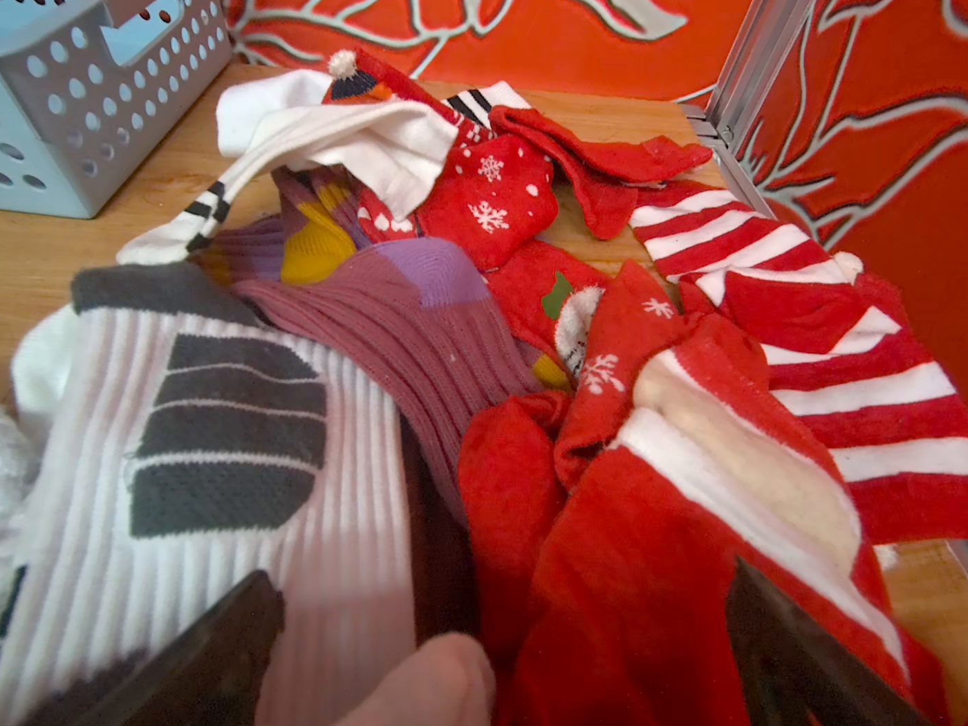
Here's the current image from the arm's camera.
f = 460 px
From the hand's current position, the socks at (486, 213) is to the left.
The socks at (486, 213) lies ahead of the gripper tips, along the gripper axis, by 7 in.
